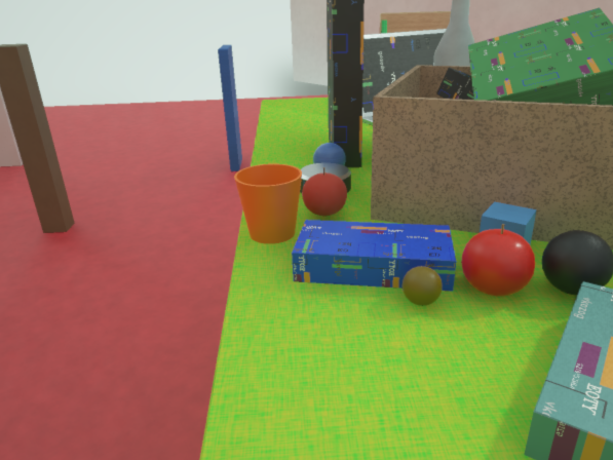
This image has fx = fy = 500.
Please tell me the depth of the ball at (330,154) as seen from the camera. In meters, please. Format: JSON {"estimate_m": 0.837}
Along the viewing direction, how far away is the box at (345,73) (meters)? Format: JSON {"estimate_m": 0.835}
how far between the box at (345,73) and the ball at (330,154)
In meters, please. Format: JSON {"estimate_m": 0.139}
Camera-to-point at (544,399) range (meters)? Format: JSON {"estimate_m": 0.329}
